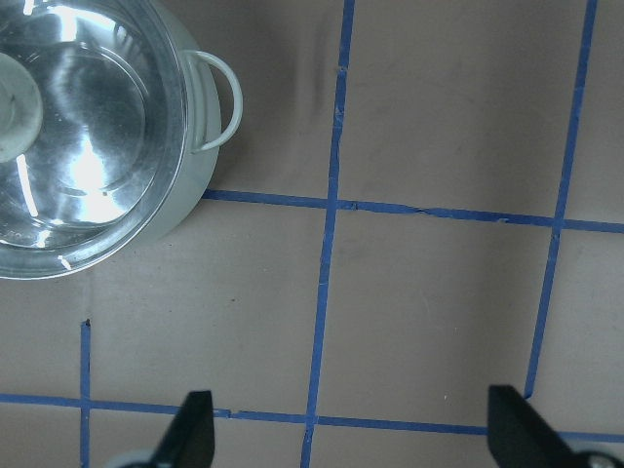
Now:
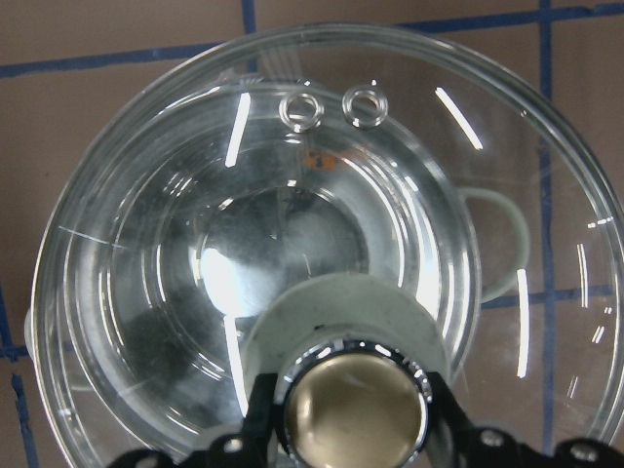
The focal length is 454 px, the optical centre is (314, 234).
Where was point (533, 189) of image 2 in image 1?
[324, 103]
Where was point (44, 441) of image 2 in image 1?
out of view
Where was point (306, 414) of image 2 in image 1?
out of view
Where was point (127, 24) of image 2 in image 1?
out of view
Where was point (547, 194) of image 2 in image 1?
[337, 111]
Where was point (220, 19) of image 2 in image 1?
out of view
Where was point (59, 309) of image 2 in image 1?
out of view
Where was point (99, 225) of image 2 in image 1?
out of view
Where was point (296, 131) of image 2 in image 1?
out of view
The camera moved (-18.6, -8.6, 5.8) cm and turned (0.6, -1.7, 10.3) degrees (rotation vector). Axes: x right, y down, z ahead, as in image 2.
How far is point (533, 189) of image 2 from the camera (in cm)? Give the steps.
Match in image 1: (324, 103)
Lens distortion: small
With the camera's turn undone = (324, 103) rotated by (-0.6, 1.7, -10.3) degrees = (314, 107)
Parallax in x = 314 − 533 = -219 px
Pixels from centre = 314 − 314 = 0 px
Depth = (focal length × move right − pixels from centre × move ahead) / parallax = (454 × (-18.6) − 0 × 5.8) / (-219) = (-8444.4 − 0) / (-219) = -8444.4 / (-219) = 38.6 cm
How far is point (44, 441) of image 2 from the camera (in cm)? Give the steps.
Match in image 1: out of view, so can't triangulate
Depth by eye ≈ 41.9 cm
